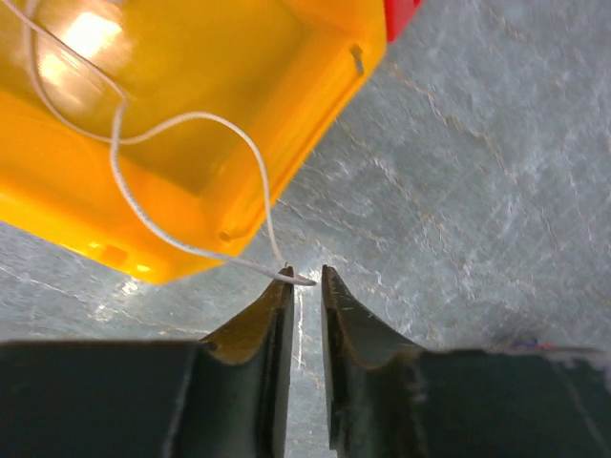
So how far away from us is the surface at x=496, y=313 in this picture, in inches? About 12.7in from the camera.
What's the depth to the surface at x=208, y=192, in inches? Close to 7.3in.
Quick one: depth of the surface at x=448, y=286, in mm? The surface at x=448, y=286 sits about 287mm away.
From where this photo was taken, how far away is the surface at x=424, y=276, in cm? It's roughly 27.4cm from the lens.
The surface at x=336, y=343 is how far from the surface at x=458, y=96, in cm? Straight line: 19.1cm.
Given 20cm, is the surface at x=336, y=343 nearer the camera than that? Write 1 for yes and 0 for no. 1
